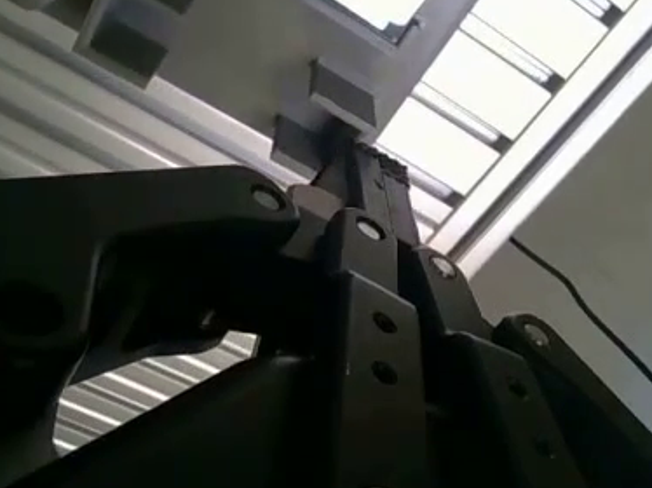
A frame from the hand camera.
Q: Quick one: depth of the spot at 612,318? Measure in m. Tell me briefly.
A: Along the camera's viewing axis, the spot at 612,318 is 1.51 meters out.
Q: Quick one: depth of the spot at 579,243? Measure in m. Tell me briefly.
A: Along the camera's viewing axis, the spot at 579,243 is 1.39 meters out.
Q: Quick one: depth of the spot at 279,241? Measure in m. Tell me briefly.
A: Along the camera's viewing axis, the spot at 279,241 is 0.11 meters out.
